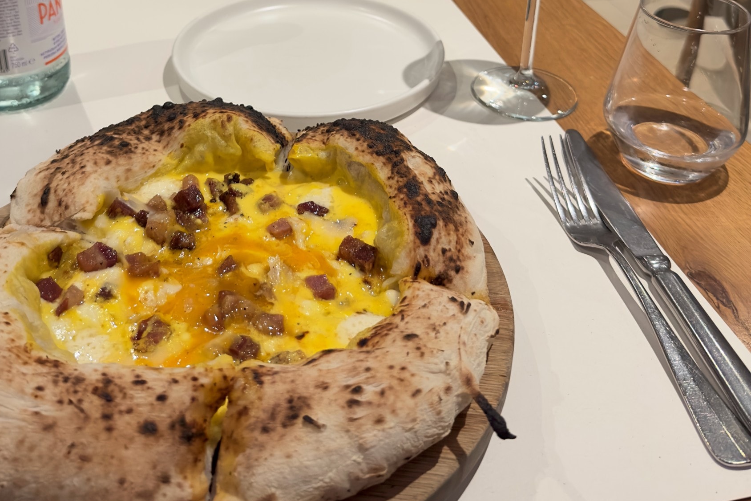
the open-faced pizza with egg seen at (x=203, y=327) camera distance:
51.1 cm
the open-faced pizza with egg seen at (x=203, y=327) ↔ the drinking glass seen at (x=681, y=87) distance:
34.6 cm
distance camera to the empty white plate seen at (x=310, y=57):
76.2 cm
